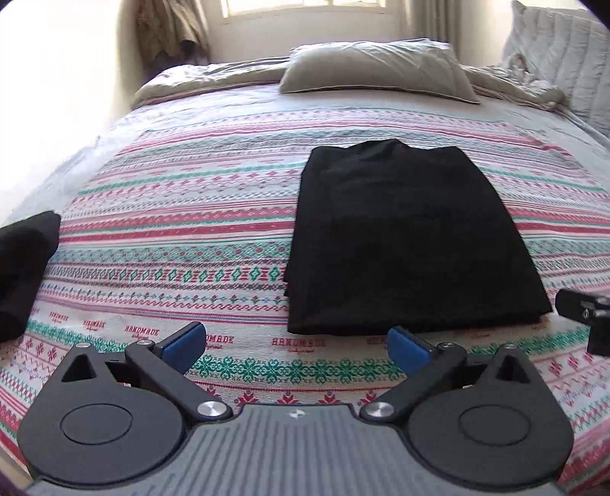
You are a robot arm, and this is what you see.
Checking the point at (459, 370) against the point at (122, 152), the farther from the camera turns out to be the point at (122, 152).
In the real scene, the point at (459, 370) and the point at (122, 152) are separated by seventy-three centimetres, point to point.
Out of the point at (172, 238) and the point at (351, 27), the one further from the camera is the point at (351, 27).
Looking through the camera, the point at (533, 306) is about eighteen centimetres away.
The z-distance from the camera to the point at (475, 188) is twenty-seven centimetres.
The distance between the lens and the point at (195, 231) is thirty centimetres.
